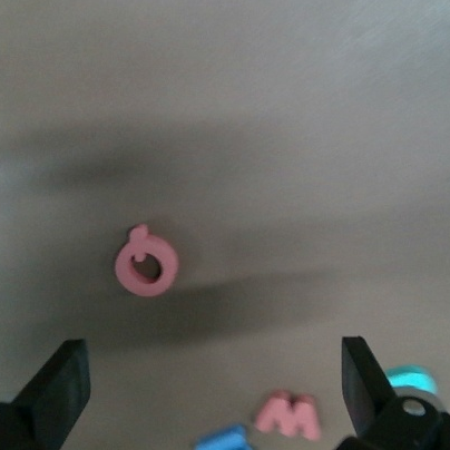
**Question:** Align with the teal letter at pixel (410, 377): left or right?
1: right
2: left
**Answer:** 1: right

**Question:** What vertical correction in the tool frame aligns the tool tip with the teal letter at pixel (410, 377)?
1: up by 5.3 centimeters
2: down by 5.3 centimeters
**Answer:** 2: down by 5.3 centimeters

**Question:** How far is the teal letter at pixel (410, 377) in front of your fingers, counting only the direction they point?
1: 4.0 centimeters
2: 6.4 centimeters
**Answer:** 2: 6.4 centimeters

